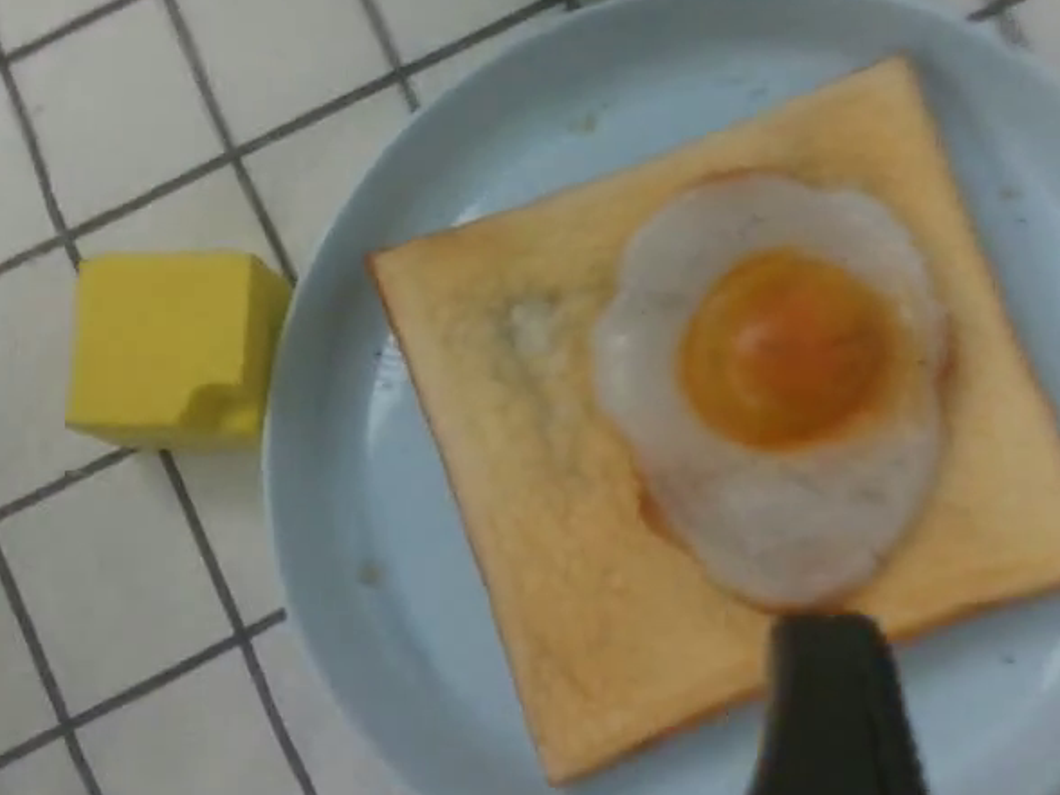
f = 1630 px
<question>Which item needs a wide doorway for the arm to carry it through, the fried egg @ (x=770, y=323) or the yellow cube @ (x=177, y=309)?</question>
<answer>the fried egg</answer>
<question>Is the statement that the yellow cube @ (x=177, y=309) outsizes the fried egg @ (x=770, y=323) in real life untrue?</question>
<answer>yes</answer>
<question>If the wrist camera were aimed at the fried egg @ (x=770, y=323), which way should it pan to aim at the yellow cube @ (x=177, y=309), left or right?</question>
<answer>left</answer>
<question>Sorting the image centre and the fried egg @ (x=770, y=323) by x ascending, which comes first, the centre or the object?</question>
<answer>the centre</answer>
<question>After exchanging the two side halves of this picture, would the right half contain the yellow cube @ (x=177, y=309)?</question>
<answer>yes</answer>
